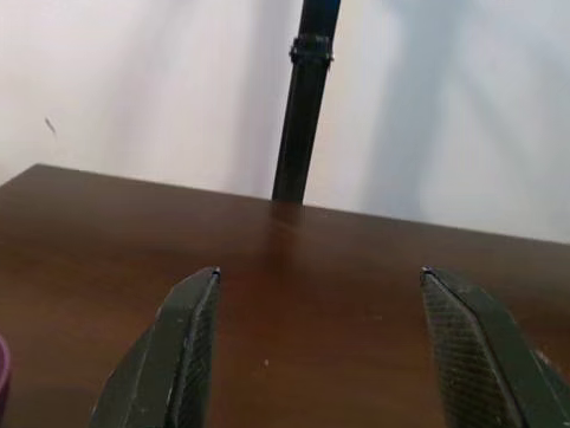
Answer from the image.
Input: Is it the case that the dark post at x=309, y=75 lies farther from the camera than point x=448, y=324?
Output: Yes
Input: So how far is the dark post at x=309, y=75 from point x=474, y=354? Round it.
Output: 56 centimetres
Input: Figure out whether point x=405, y=174 or point x=474, y=354 is nearer the camera.
Output: Point x=474, y=354
